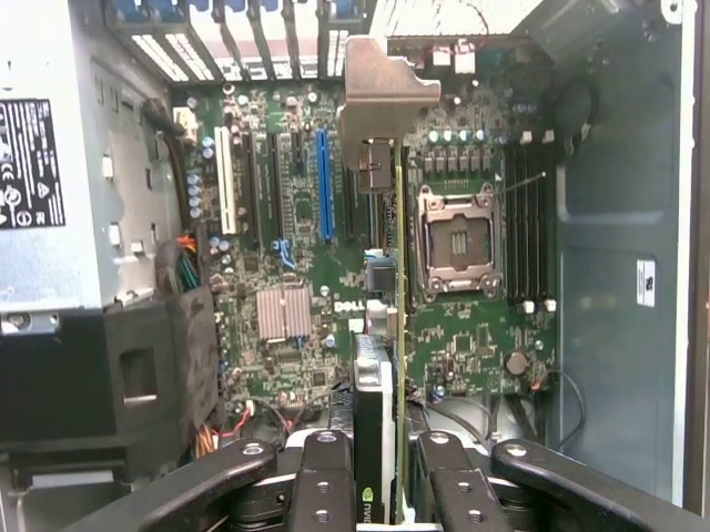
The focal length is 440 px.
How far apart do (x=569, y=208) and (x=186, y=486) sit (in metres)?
0.381

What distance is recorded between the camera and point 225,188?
0.358m

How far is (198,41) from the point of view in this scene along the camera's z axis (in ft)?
0.916

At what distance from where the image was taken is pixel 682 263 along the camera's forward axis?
25.0 cm

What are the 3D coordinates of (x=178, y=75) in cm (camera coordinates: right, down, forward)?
(-13.6, -15.1, 33.5)

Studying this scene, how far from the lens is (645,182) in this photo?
0.287m

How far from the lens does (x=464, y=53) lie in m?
0.345

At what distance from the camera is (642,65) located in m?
0.279

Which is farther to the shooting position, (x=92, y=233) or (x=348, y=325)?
(x=348, y=325)

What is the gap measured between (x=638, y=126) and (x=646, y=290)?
11.0 centimetres

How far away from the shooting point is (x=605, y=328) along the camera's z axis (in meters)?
0.336

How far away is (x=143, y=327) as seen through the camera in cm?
24.7

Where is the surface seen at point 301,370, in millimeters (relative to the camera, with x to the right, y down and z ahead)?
(-47, 89, 389)

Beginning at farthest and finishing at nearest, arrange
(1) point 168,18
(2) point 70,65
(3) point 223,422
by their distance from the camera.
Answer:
1. (3) point 223,422
2. (1) point 168,18
3. (2) point 70,65

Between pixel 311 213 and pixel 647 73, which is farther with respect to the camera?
pixel 311 213

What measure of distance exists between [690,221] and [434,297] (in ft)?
0.641

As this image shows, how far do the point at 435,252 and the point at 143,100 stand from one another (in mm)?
256

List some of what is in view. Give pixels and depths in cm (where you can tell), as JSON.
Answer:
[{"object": "silver bracket", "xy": [377, 93]}, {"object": "motherboard", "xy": [290, 255], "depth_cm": 37.8}, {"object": "processor socket", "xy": [457, 237], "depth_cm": 38.6}]
